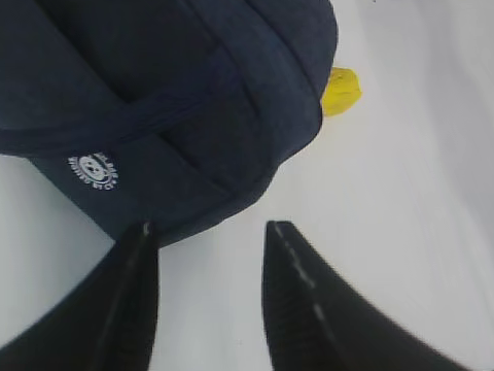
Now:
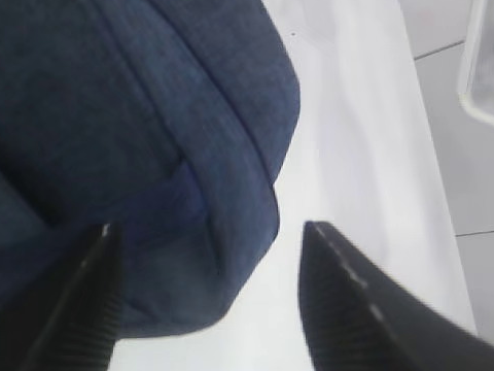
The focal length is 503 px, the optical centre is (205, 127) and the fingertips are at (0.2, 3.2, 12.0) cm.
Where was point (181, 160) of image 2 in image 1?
[217, 44]
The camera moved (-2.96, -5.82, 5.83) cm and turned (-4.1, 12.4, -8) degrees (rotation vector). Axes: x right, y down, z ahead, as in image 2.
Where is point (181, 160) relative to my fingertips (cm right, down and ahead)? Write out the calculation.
Same point in image 1: (217, 44)
Lens distortion: small
Corrected for the turn = (217, 44) rotated by (4.1, -12.4, 8) degrees = (121, 0)
Disparity in y = 0 - 160 = -160 px
Pixels from centre = 0 - 127 = -127 px
Depth = (focal length * move down - pixels from centre * move ahead) / disparity = (503 * (-5.82) - (-127) * 5.83) / (-160) = (-2927.46 - (-740.41)) / (-160) = -2187.05 / (-160) = 13.7 cm
Right of the camera = (x - centre x) * depth / focal length = (181 - 205) * 13.7 / 503 = -0.7 cm
Down from the camera = (y - centre y) * depth / focal length = (160 - 127) * 13.7 / 503 = 0.9 cm
Offset = (right, down, depth) - fingertips = (-0.7, 0.9, 13.7) - (0.2, 3.2, 12.0) = (-0.9, -2.3, 1.7) cm
If I closed now, would that point be between the fingertips? no
